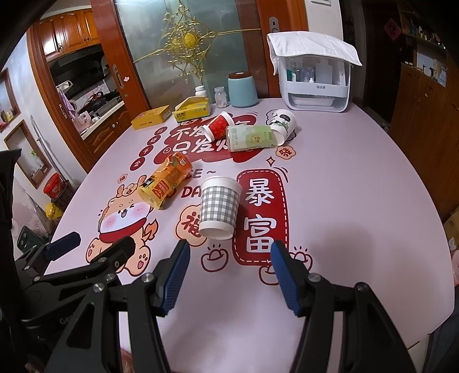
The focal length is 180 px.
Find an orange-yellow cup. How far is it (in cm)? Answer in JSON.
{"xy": [165, 183], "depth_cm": 33.4}
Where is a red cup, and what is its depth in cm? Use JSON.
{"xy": [219, 126], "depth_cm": 44.5}
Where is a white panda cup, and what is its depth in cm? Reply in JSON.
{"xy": [282, 122], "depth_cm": 39.0}
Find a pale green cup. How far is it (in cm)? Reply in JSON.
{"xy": [251, 137], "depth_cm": 38.5}
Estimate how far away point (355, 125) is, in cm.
45.0
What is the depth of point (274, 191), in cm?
33.1
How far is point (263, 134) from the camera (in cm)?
38.3
